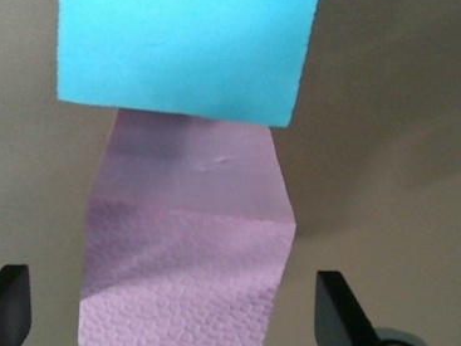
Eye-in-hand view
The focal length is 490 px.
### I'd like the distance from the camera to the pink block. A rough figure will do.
5 inches

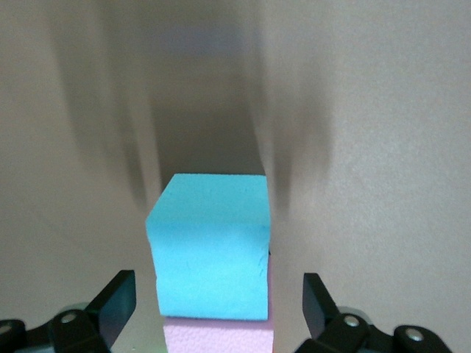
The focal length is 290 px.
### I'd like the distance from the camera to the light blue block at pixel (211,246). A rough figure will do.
5 inches

